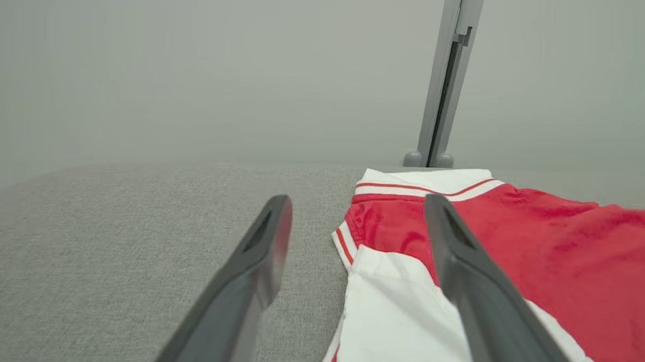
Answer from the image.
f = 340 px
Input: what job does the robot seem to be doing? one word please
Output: folding
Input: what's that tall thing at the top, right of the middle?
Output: it's a grey metal post or pole.
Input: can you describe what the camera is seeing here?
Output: a red and white piece of clothing with striped trim lies on a grey textured surface, with two dark gripper fingers reaching in from the bottom. behind it there's a plain pale wall and a grey metal post standing towards the right.
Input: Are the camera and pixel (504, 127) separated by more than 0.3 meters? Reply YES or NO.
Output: YES
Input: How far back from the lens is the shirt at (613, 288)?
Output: 0.218 meters
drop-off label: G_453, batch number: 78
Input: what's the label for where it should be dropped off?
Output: it's G_453
